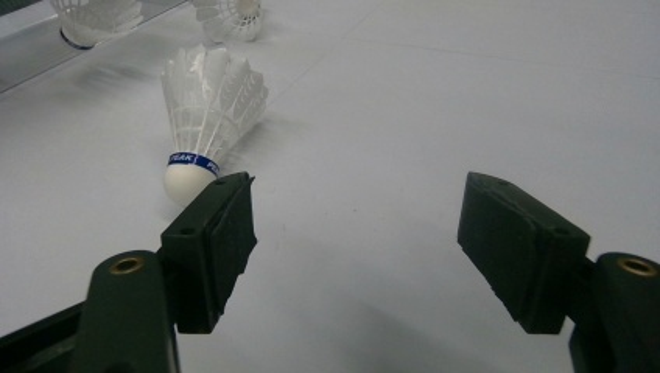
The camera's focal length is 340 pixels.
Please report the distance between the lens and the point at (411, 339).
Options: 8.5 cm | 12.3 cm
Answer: 12.3 cm
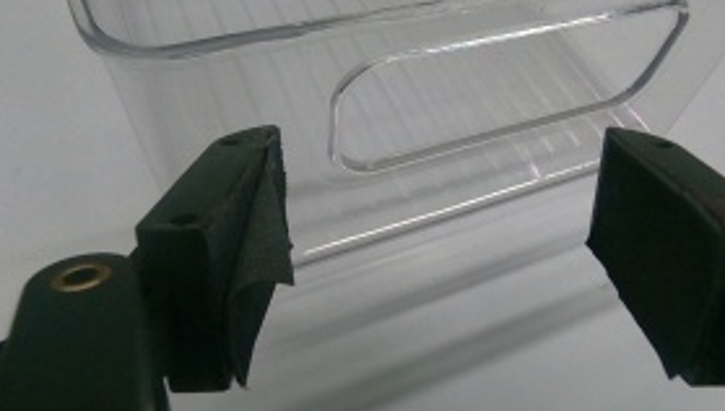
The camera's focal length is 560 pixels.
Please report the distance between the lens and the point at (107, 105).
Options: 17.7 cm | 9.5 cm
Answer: 17.7 cm
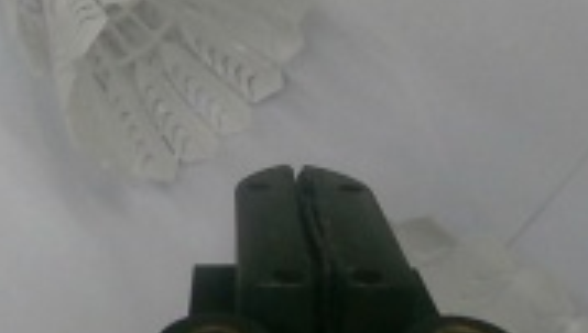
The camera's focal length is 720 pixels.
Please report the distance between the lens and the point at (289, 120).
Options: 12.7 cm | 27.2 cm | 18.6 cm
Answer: 18.6 cm
